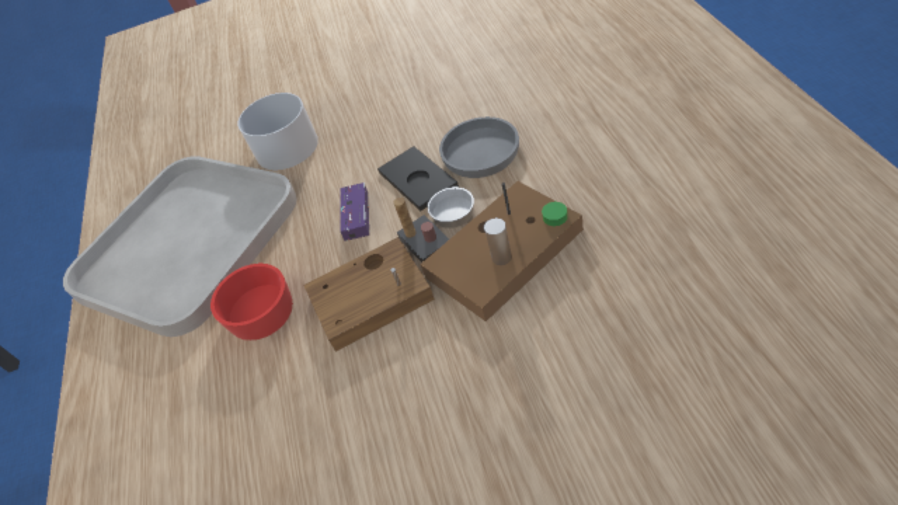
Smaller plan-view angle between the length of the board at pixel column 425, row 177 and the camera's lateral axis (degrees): 55°
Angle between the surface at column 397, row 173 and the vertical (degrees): 89°
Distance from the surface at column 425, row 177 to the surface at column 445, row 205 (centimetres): 6.7 cm
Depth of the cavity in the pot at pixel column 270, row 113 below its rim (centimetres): 6.5 cm
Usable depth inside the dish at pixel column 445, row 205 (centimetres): 1.3 cm
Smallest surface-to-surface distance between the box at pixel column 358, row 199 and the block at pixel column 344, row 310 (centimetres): 5.0 cm
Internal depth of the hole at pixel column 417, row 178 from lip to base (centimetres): 0.5 cm
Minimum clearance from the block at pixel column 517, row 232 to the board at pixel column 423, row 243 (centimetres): 0.6 cm
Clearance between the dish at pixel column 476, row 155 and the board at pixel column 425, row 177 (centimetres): 0.7 cm
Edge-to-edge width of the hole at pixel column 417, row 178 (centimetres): 3.2 cm
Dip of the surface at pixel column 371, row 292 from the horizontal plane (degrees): 0°
